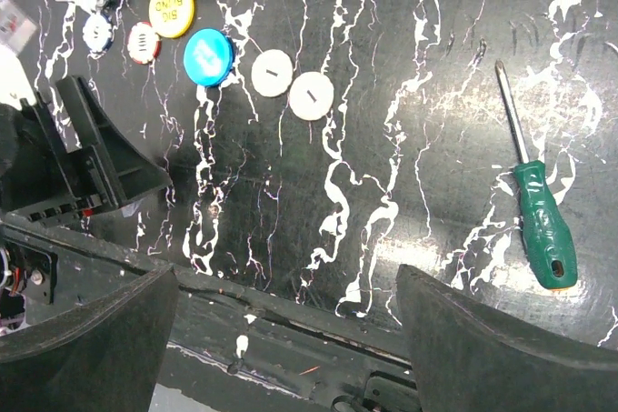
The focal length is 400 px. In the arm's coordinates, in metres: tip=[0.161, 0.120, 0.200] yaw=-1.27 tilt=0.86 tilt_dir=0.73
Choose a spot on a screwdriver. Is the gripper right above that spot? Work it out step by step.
Screwdriver: pixel (548, 241)
Spot straight below the gripper: (386, 221)
Gap right in the image ~ 0.109 m
Gap up in the image ~ -0.006 m
Image right, in the arm's axes = (cos(yaw), sin(yaw)) = (cos(-1.27), sin(-1.27)) = (0.296, -0.955)
Image up, in the arm's axes = (-sin(yaw), cos(yaw)) = (0.955, 0.296)
Move = gap right * image right + gap up * image up = 0.109 * (0.296, -0.955) + (-0.006) * (0.955, 0.296) = (0.027, -0.106) m
New position = tip + move = (0.161, 0.120) + (0.027, -0.106) = (0.188, 0.014) m
Length of the move = sqrt(0.027**2 + (-0.106)**2) = 0.109 m
Lined up (within 0.02 m)? 0.109 >= 0.02, so no
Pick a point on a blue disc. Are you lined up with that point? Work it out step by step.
Blue disc: pixel (208, 56)
Spot straight below the gripper: (386, 221)
Gap right in the image ~ -0.162 m
Gap up in the image ~ 0.147 m
Image right, in the arm's axes = (cos(yaw), sin(yaw)) = (cos(-1.27), sin(-1.27)) = (0.296, -0.955)
Image up, in the arm's axes = (-sin(yaw), cos(yaw)) = (0.955, 0.296)
Move = gap right * image right + gap up * image up = -0.162 * (0.296, -0.955) + 0.147 * (0.955, 0.296) = (0.092, 0.198) m
New position = tip + move = (0.161, 0.120) + (0.092, 0.198) = (0.253, 0.318) m
Length of the move = sqrt(0.092**2 + 0.198**2) = 0.218 m
Lined up (within 0.02 m)? 0.218 >= 0.02, so no
